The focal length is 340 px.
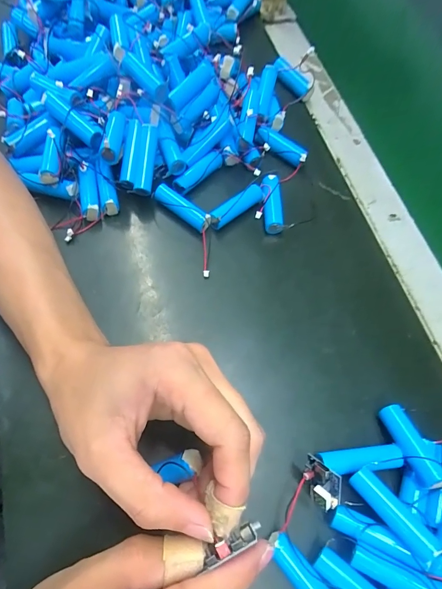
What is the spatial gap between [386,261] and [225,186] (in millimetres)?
152

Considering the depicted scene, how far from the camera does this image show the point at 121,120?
0.973 feet

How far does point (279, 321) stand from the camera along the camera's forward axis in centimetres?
25.5

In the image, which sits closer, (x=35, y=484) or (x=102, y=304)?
(x=35, y=484)

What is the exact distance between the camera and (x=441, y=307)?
10.93 inches

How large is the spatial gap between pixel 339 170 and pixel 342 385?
7.81 inches

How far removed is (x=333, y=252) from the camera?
28.7 cm

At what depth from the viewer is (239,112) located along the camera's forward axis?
343 mm

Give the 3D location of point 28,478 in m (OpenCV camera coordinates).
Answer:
(-0.114, 0.109, 0.179)

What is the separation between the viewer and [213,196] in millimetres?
329

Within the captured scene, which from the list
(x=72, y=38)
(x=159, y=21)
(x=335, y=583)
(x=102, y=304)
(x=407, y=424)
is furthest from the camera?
(x=159, y=21)

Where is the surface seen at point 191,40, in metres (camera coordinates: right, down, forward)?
(-0.026, -0.203, 0.314)

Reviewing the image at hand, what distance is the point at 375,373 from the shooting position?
0.243 m

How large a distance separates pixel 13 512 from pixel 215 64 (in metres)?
0.378

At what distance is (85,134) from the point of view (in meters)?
0.277

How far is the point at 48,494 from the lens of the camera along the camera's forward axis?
178 mm

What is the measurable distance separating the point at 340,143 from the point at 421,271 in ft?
0.486

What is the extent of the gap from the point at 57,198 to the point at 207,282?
0.452 ft

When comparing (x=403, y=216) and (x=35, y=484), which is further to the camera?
(x=403, y=216)

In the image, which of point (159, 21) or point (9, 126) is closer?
point (9, 126)

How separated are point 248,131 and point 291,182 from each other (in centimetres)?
6.0

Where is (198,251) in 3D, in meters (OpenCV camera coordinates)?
(-0.019, -0.031, 0.278)

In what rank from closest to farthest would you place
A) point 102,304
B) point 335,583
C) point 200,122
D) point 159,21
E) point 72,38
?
1. point 335,583
2. point 102,304
3. point 200,122
4. point 72,38
5. point 159,21
